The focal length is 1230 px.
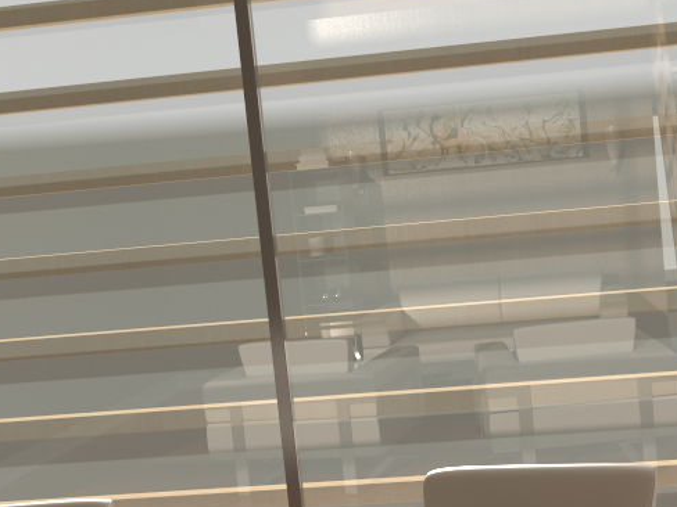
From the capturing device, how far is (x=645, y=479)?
2.83 metres

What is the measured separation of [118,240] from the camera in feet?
15.3

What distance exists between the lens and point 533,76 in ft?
14.0

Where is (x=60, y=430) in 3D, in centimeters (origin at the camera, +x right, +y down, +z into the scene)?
(-104, 67, 478)

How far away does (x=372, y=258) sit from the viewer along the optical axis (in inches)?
175

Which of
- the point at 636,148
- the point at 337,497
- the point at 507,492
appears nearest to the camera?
the point at 507,492

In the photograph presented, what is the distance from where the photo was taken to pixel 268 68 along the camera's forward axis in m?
4.47

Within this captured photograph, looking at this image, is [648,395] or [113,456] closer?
[648,395]

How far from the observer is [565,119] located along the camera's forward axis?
13.9 feet

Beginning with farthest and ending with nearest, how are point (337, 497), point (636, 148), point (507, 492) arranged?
point (337, 497) → point (636, 148) → point (507, 492)

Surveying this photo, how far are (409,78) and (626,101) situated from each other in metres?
0.76

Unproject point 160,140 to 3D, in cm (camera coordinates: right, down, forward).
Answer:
(-64, -41, 460)

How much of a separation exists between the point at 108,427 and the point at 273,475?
2.15 feet

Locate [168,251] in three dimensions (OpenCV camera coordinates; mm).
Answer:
(-619, -6, 4627)

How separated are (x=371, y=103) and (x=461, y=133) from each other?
1.11 feet

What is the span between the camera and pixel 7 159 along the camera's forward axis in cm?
473

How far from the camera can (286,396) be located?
454 centimetres

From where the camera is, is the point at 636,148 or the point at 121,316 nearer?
the point at 636,148

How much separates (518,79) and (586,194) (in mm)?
466

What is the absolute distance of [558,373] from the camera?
14.2ft

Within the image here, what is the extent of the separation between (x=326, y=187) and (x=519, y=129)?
2.37 ft

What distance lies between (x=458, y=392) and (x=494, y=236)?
582 mm

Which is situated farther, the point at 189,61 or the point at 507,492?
the point at 189,61
